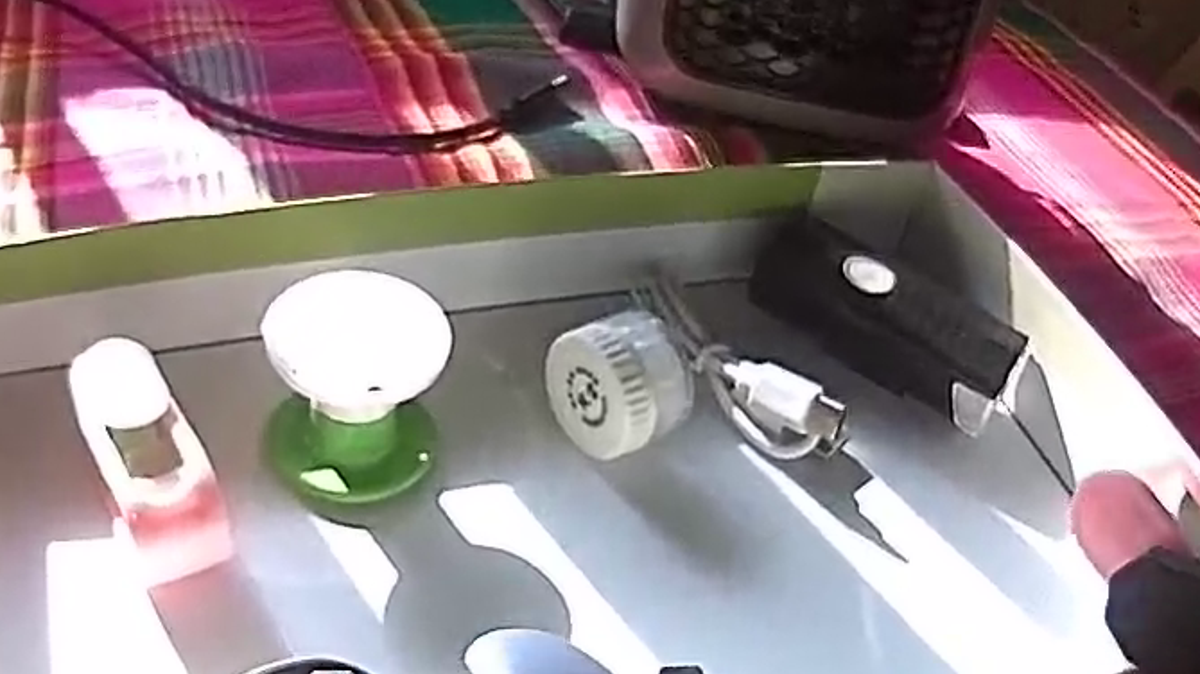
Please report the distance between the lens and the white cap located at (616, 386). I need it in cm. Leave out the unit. 21.3
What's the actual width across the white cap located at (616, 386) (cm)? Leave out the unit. 3.0
